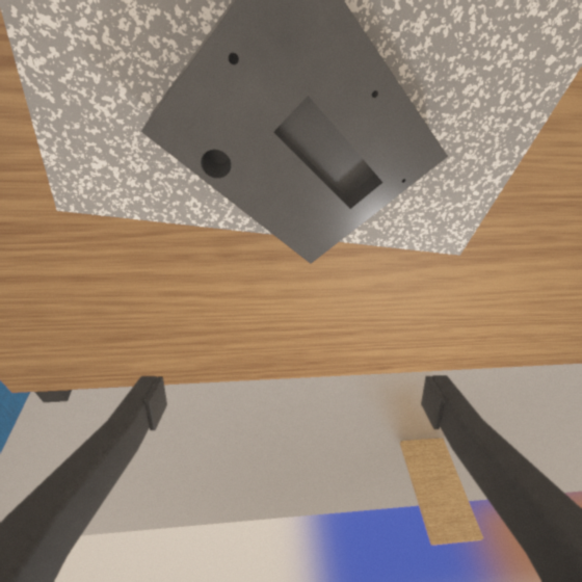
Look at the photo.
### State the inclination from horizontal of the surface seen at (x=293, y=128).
Approximately 0 degrees

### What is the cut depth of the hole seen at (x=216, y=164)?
Approximately 1.3 in

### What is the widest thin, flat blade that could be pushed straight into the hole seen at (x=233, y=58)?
Approximately 0.3 in

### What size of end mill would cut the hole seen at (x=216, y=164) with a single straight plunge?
Approximately 1.1 in

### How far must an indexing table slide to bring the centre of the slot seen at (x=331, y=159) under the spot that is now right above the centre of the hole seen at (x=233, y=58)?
Approximately 4.6 in

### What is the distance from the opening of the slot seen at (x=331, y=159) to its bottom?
Approximately 1.0 in

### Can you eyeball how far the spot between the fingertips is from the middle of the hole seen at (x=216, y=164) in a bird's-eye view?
Approximately 2.0 in

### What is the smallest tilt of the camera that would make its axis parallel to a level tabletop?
Approximately 46 degrees

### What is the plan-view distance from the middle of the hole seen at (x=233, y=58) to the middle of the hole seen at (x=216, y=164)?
Approximately 3.4 in

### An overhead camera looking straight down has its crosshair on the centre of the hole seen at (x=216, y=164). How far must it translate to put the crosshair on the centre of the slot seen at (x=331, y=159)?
Approximately 4.3 in

